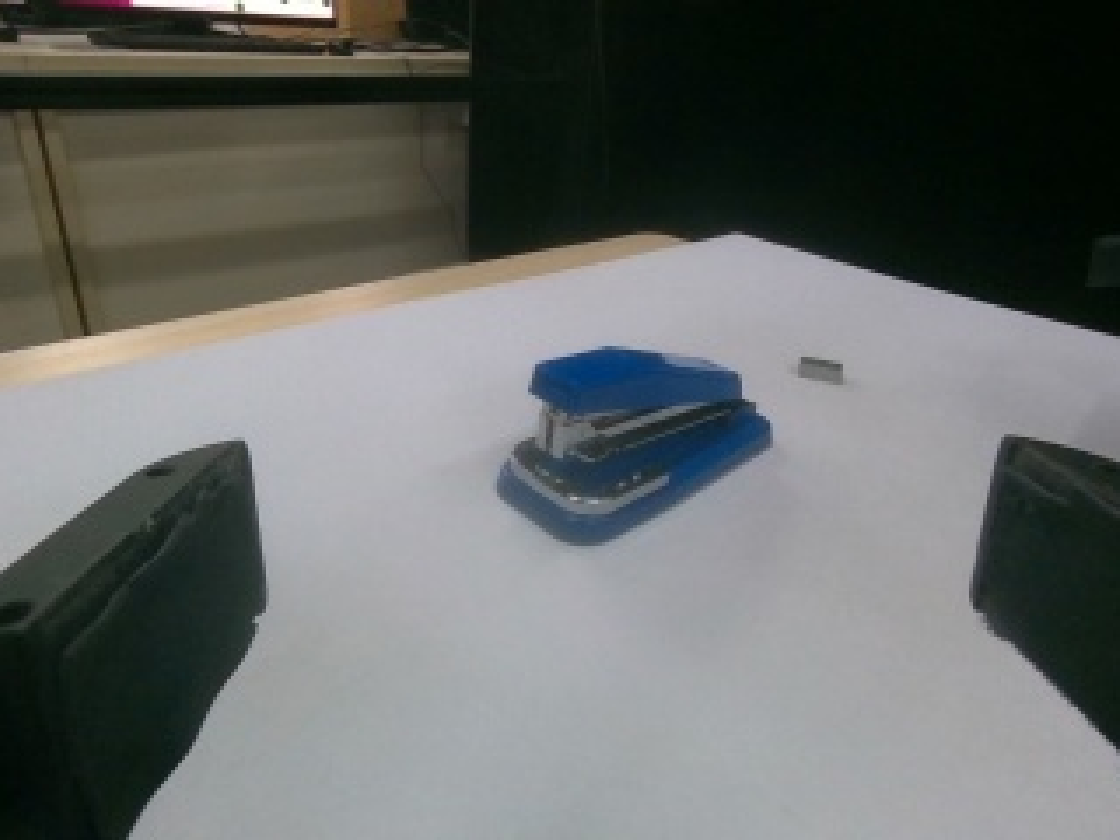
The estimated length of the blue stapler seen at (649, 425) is 11 centimeters.
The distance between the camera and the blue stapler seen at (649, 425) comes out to 32 centimeters.
